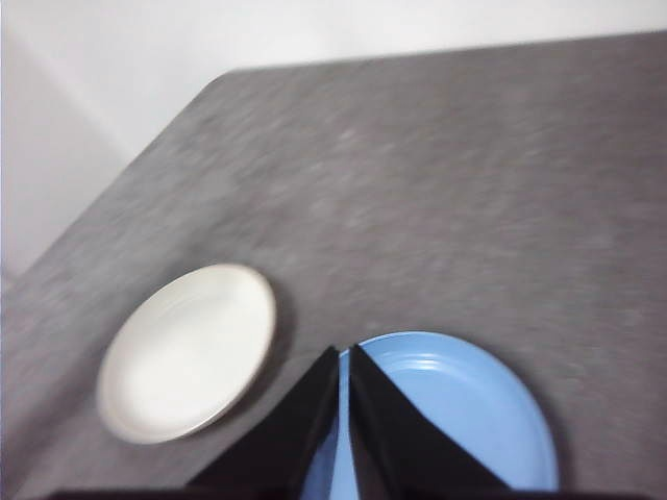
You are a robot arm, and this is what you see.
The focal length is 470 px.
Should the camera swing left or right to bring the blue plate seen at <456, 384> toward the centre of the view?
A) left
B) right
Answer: B
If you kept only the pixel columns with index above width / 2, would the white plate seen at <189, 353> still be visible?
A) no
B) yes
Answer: A
